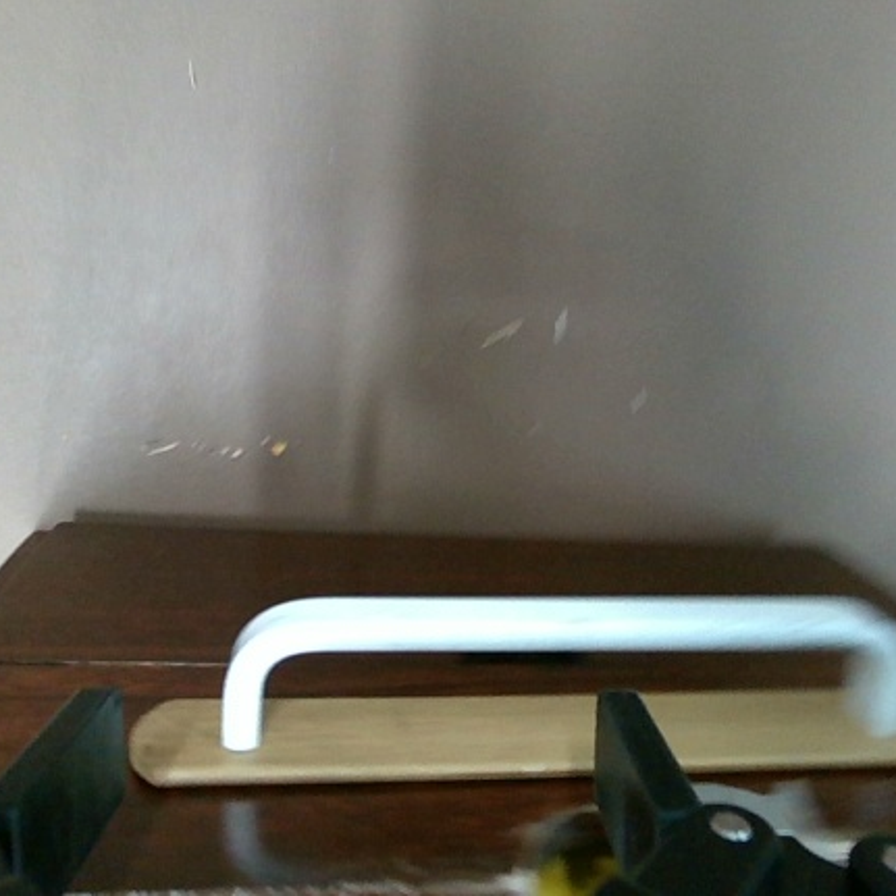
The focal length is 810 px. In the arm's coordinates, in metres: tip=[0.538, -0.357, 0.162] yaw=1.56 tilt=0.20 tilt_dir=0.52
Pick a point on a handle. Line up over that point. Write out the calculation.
Handle: at (884, 678)
Spot straight below the gripper: (343, 457)
Error right in the image ≈ 0.131 m
Error up in the image ≈ -0.018 m
Image right, in the arm's axes = (cos(yaw), sin(yaw)) = (cos(1.56), sin(1.56)) = (0.011, 1.000)
Image up, in the arm's axes = (-sin(yaw), cos(yaw)) = (-1.000, 0.011)
Move = error right × image right + error up × image up = 0.131 × (0.011, 1.000) + (-0.018) × (-1.000, 0.011) = (0.019, 0.131) m
Goal = tip + move = (0.538, -0.357) + (0.019, 0.131) = (0.557, -0.226) m
Length of the move = √(0.019² + 0.131²) = 0.132 m
Lined up before the move (within 0.02 m)? 0.132 ≥ 0.02, so no
